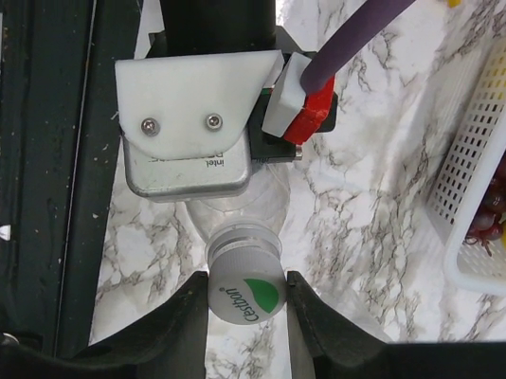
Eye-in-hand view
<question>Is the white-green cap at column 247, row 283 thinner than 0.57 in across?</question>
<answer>No</answer>
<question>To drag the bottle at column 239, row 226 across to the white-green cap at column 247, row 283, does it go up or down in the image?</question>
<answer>down</answer>
